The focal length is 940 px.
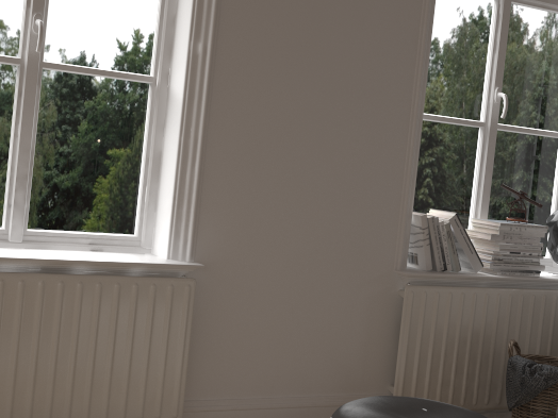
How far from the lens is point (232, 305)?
3579 mm

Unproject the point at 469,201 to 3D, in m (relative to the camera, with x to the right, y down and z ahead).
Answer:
(0.87, -0.04, 4.41)

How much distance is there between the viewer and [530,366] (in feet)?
12.5

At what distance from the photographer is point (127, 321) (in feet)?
10.8

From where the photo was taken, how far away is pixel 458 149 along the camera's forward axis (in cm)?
435

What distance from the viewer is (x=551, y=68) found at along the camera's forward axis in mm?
4590

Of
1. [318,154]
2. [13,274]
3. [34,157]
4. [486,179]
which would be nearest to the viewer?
[13,274]

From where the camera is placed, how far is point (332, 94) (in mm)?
3715

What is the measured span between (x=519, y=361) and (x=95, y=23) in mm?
2108

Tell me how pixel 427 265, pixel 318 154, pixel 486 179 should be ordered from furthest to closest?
pixel 486 179 > pixel 427 265 > pixel 318 154

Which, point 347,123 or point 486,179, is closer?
point 347,123

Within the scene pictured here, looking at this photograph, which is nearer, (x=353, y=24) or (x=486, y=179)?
(x=353, y=24)

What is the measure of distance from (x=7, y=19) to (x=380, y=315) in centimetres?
189

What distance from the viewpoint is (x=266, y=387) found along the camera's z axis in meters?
3.70

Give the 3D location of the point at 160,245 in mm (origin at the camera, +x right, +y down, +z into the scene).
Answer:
(-444, 135, 3508)

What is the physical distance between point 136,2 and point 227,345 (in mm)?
1333

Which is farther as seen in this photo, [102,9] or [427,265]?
[427,265]

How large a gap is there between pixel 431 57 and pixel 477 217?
2.53 feet

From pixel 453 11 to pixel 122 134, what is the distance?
1665 mm

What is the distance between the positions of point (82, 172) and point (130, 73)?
41cm

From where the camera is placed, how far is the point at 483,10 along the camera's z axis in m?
4.34

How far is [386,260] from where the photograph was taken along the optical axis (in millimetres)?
3931

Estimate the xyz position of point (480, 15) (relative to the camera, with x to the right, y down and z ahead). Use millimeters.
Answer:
(912, -880, 4335)
